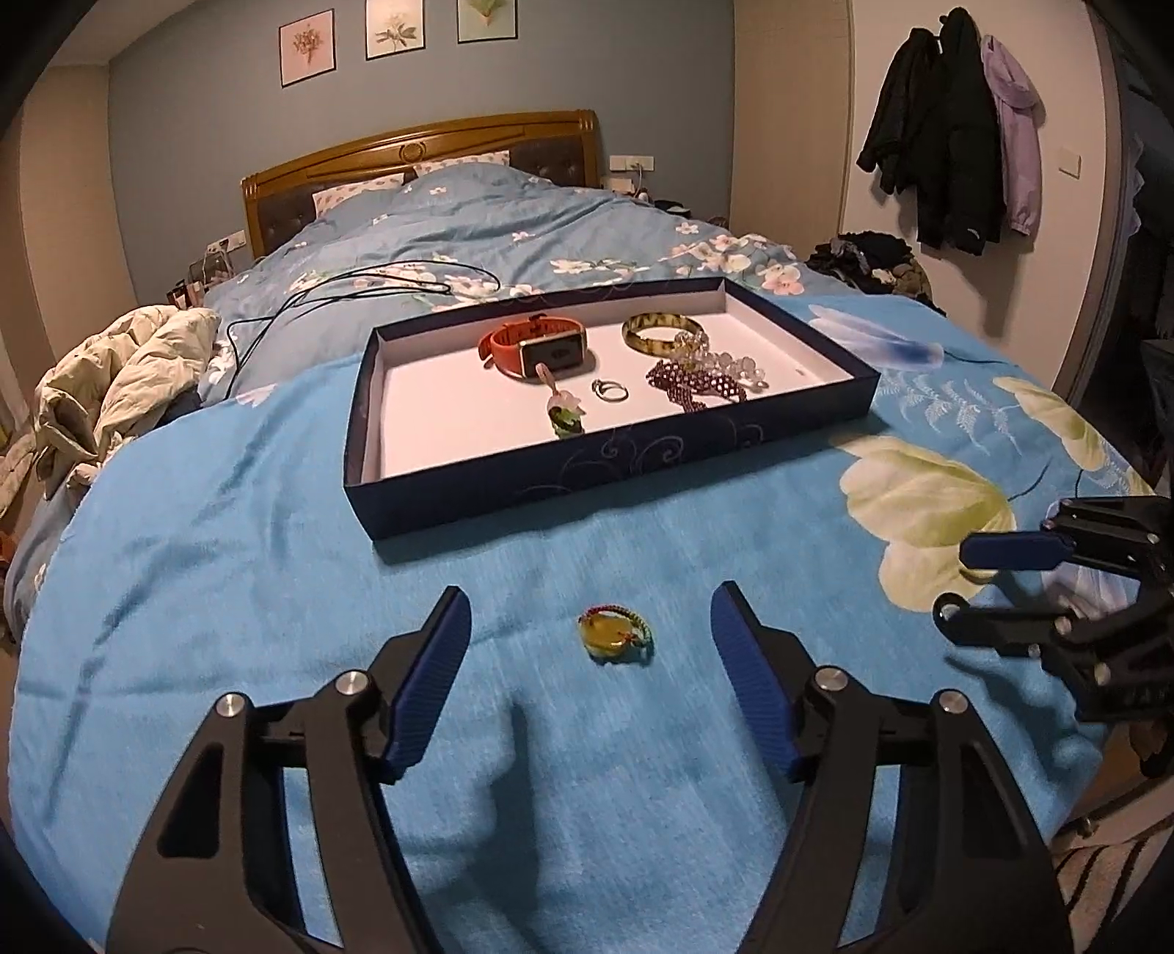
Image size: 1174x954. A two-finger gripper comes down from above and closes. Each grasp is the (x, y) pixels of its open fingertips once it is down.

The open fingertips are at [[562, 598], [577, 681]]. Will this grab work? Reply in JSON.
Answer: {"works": false, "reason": "slips"}

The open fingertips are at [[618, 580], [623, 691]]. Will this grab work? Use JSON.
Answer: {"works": true}

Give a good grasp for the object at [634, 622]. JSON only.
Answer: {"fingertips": [[602, 589], [619, 681]]}

